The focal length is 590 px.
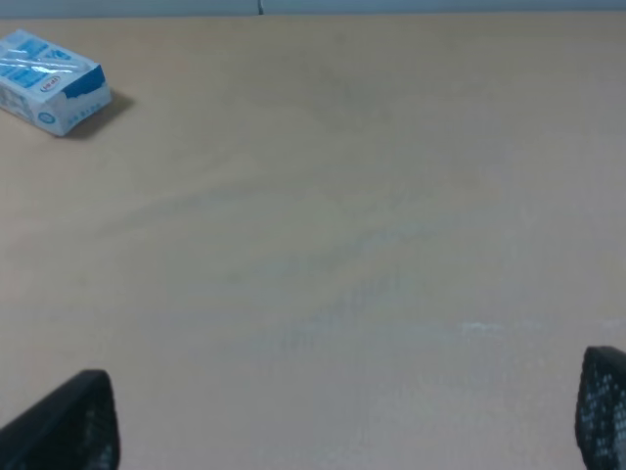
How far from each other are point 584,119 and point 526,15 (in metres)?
0.17

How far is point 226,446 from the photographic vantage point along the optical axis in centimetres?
36.9

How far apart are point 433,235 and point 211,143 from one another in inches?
8.57

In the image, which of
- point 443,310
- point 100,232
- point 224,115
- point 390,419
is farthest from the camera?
point 224,115

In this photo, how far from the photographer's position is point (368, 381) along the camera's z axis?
393 millimetres

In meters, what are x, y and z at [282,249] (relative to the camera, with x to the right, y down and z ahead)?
(-0.026, 0.011, 0.464)

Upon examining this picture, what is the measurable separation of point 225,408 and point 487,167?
0.969 feet

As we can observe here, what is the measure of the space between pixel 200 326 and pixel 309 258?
0.317 feet

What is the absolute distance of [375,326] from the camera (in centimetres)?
41.9

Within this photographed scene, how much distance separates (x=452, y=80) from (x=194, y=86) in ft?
0.84

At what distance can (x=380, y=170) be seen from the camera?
1.690ft

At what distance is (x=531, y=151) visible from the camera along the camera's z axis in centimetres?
52.4

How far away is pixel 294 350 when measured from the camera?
1.342 ft

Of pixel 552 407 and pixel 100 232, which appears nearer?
pixel 552 407

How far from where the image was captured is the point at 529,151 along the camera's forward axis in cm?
52.4

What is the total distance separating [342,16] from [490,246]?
1.125ft

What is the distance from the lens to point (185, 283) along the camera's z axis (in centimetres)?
44.6

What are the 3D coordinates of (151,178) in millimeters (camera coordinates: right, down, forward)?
(-142, -49, 516)

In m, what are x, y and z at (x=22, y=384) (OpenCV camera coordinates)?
(-0.193, 0.098, 0.397)

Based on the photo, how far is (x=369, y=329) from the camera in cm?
41.8

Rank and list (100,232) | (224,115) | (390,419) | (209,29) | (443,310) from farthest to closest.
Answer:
(209,29)
(224,115)
(100,232)
(443,310)
(390,419)

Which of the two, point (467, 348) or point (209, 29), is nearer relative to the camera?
point (467, 348)
